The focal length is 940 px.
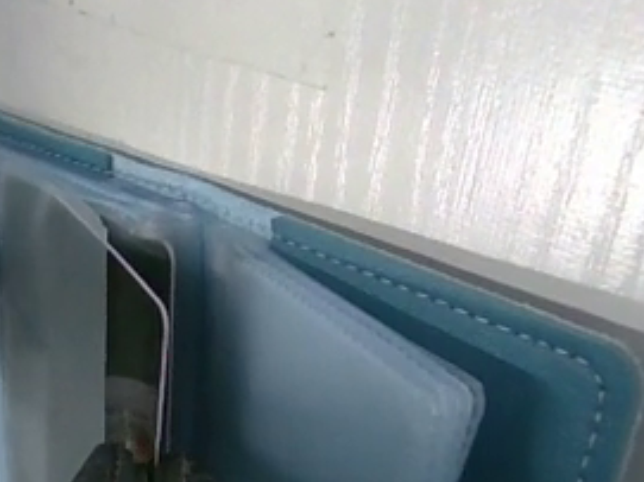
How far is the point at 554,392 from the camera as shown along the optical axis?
11.4 cm

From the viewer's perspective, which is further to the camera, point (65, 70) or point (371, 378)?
point (65, 70)

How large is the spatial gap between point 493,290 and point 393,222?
17mm

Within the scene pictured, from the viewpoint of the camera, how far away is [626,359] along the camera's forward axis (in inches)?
4.30

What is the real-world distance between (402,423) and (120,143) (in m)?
0.08

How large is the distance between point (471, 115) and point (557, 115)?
11 millimetres

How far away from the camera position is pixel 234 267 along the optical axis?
14.4 cm

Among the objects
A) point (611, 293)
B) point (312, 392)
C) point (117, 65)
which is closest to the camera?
point (611, 293)

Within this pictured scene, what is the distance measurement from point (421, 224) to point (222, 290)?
36 millimetres

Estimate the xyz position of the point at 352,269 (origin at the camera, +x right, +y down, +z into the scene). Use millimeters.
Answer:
(4, 4, 133)

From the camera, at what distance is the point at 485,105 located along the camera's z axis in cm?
11.9

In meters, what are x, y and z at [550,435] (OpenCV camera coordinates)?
(0.027, 0.024, 0.115)

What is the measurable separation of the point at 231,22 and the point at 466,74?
4.2 centimetres

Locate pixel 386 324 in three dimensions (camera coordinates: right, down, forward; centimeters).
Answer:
(0.8, 1.1, 13.0)

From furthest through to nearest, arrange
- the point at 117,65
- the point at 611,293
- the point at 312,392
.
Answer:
the point at 117,65
the point at 312,392
the point at 611,293

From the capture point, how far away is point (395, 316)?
5.07 inches

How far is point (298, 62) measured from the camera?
5.42 inches

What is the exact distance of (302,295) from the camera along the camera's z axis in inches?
5.26

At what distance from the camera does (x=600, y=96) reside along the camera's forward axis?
0.11 metres

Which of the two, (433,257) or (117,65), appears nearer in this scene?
(433,257)

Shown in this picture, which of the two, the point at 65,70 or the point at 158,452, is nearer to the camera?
the point at 158,452

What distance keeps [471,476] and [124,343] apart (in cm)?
6.5

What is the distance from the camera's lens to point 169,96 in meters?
0.16
